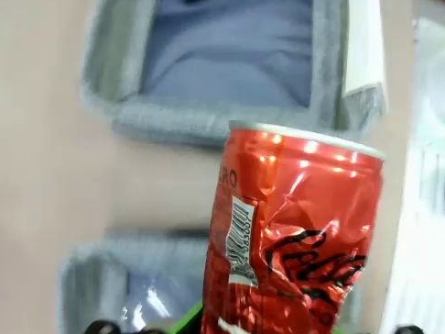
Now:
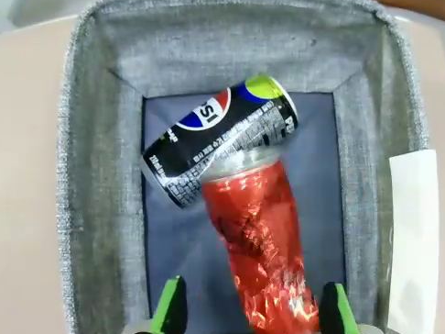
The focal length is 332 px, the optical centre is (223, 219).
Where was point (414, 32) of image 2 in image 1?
out of view
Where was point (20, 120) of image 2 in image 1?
out of view
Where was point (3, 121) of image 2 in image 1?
out of view
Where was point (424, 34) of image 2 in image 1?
out of view
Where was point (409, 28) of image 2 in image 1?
out of view
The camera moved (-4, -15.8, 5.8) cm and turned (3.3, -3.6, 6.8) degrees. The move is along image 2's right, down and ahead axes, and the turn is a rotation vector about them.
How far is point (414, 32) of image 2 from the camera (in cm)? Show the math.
Same point in image 1: out of view, so can't triangulate
Estimated depth ≈ 29.1 cm
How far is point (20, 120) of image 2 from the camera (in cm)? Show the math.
Same point in image 1: out of view, so can't triangulate
Estimated depth ≈ 26.7 cm
